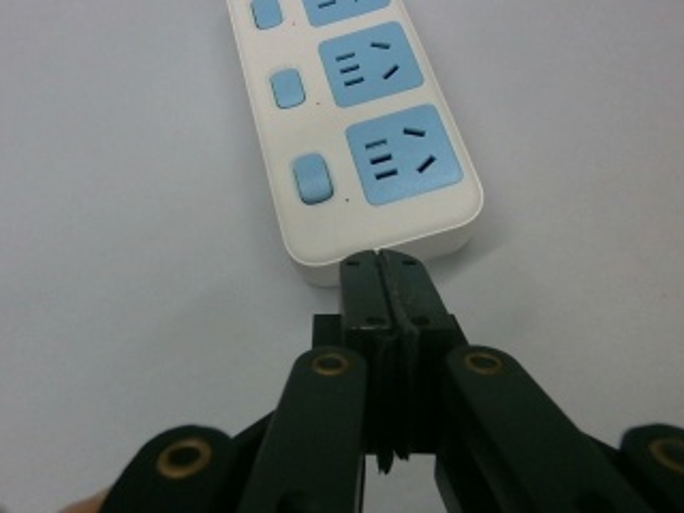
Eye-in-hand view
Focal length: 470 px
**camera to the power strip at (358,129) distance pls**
17.0 centimeters

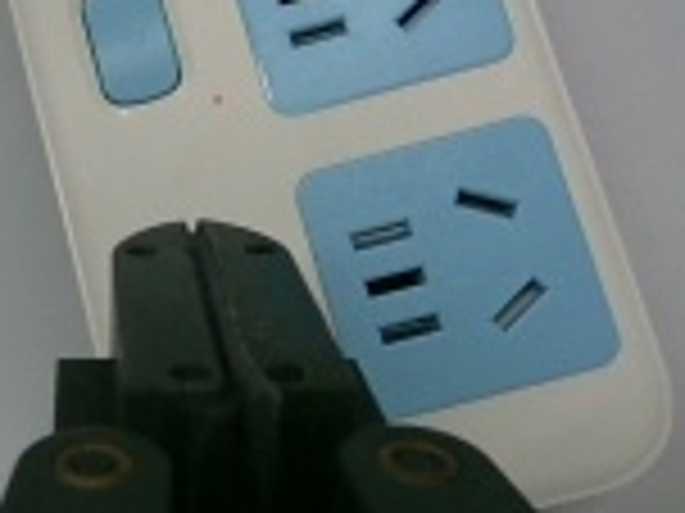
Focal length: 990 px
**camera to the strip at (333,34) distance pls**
14.0 centimeters

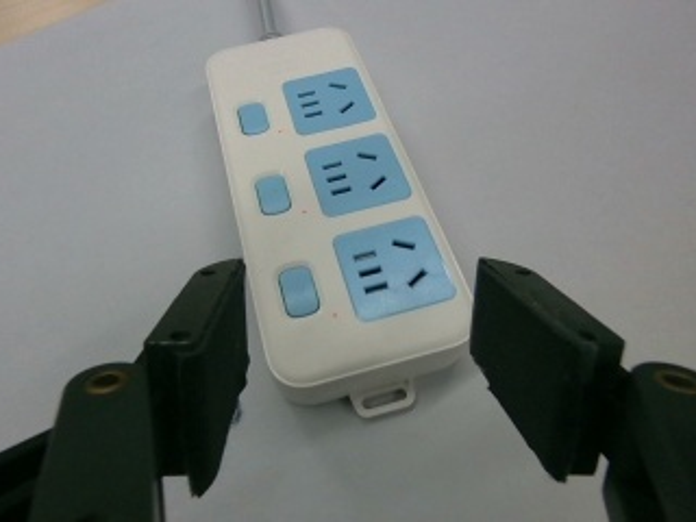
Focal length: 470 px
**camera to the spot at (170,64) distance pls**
26.3 centimeters

